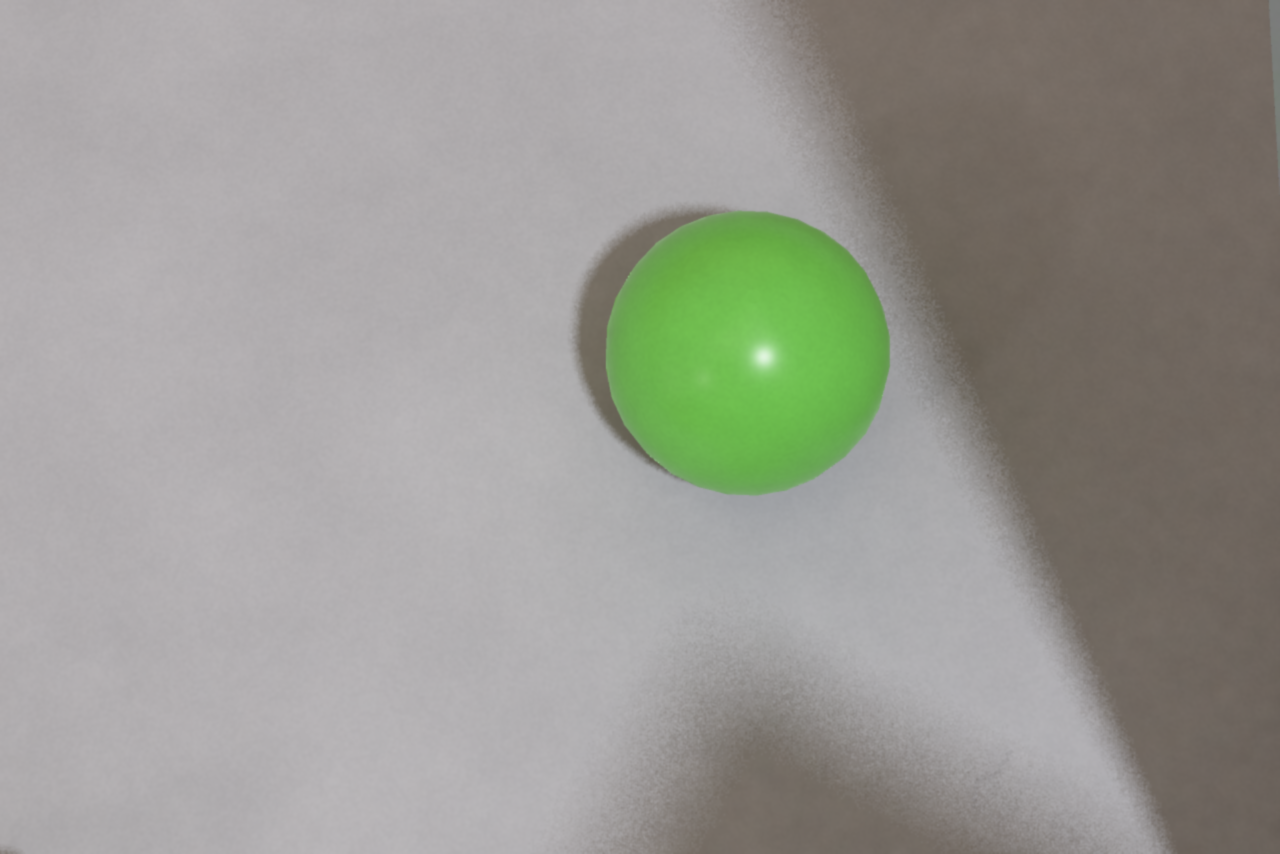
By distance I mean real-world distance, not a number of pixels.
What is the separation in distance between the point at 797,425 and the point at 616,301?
0.033m

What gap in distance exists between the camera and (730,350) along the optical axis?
374 mm

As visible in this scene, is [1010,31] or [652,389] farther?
[1010,31]

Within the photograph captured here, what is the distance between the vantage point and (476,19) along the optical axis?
0.435 metres

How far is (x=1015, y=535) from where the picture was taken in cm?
40.6

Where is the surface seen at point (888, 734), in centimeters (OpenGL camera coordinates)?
(3.5, -4.3, -39.5)

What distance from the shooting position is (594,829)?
39.0 cm

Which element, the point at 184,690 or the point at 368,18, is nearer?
the point at 184,690

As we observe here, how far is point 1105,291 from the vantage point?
41.9 cm

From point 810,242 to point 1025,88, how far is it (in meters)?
0.065

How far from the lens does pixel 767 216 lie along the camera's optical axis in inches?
15.25

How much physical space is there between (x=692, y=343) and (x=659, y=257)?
0.016 meters

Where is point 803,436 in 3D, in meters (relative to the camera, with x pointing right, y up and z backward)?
(0.022, -0.001, -0.379)

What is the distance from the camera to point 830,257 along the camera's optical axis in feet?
1.256

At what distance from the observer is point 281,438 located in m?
0.410

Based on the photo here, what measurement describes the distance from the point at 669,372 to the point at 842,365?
0.076ft

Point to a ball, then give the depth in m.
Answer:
(747, 352), 0.374 m

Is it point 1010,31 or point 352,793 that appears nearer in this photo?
point 352,793
